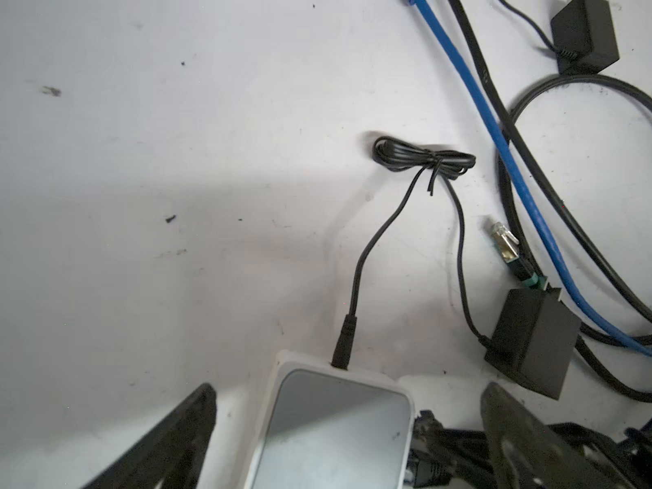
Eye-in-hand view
### What is the depth value of the thin power lead at (355, 275) (centimetres)?
15.3 cm

### What is the depth value of the spot at pixel (488, 304) (centimetres)?
17.3 cm

### What is the depth value of the spot at pixel (345, 55) (centimetres)?
16.8 cm

### What is the depth value of the spot at pixel (183, 411) (centimetres)?
8.3 cm

### What is the depth value of the spot at pixel (313, 296) (centimetres)?
14.8 cm

### What is the depth value of the spot at pixel (212, 146) (centimetres)?
14.5 cm

### What distance is the spot at pixel (435, 369) from the camera at (centimetres)?
16.0 cm

### From where this photo was taken, how far away is the spot at pixel (64, 200) (centimetres)?
12.9 cm

